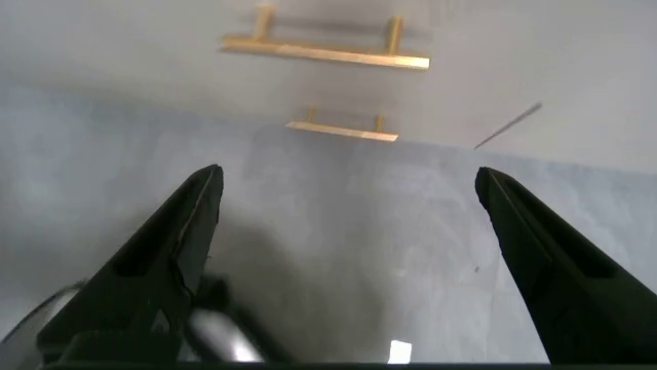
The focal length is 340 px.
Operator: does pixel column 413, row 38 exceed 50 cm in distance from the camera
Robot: No
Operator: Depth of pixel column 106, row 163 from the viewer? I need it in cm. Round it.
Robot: About 72 cm from the camera.
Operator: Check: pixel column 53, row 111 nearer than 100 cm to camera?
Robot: Yes
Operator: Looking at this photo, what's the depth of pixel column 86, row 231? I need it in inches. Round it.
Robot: 28 in or so.
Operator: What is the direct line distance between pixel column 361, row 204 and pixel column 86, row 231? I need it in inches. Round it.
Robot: Just about 23 in.
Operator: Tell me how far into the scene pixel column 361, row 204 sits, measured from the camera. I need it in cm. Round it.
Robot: Looks like 64 cm.
